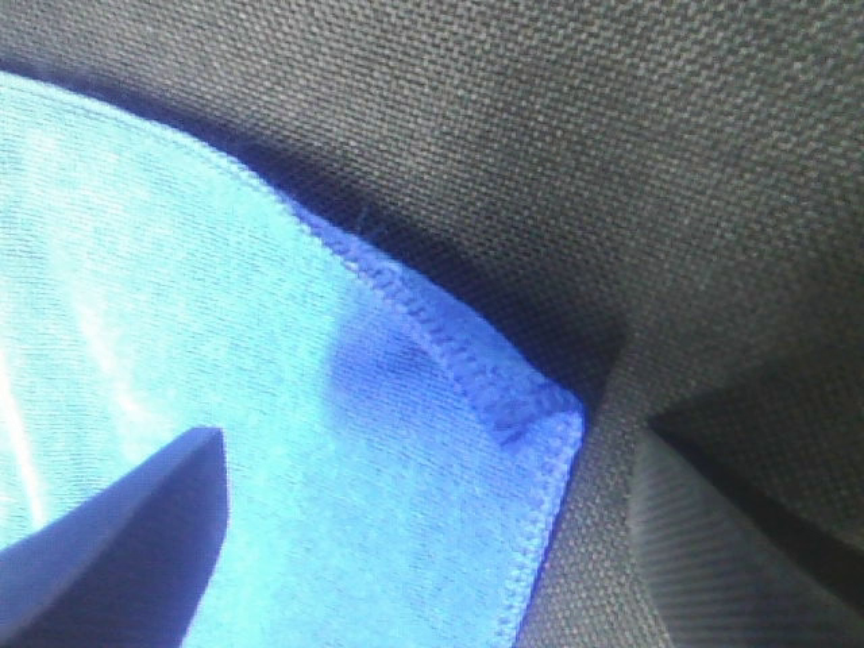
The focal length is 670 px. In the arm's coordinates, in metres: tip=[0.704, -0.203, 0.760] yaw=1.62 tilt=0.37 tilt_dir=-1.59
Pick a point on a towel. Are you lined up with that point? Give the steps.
Towel: pixel (204, 311)
Where the gripper would land: (446, 454)
Gap right in the picture ≈ -0.053 m
Gap up in the picture ≈ 0.021 m
Picture right, in the arm's axes = (cos(yaw), sin(yaw)) = (cos(1.62), sin(1.62)) = (-0.049, 0.999)
Picture up, in the arm's axes = (-sin(yaw), cos(yaw)) = (-0.999, -0.049)
Move = gap right * picture right + gap up * picture up = -0.053 * (-0.049, 0.999) + 0.021 * (-0.999, -0.049) = (-0.018, -0.054) m
Goal = tip + move = (0.704, -0.203) + (-0.018, -0.054) = (0.686, -0.257) m
Distance to move = sqrt((-0.018)^2 + (-0.054)^2) = 0.057 m
Lined up (within 0.02 m)? 0.057 >= 0.02, so no
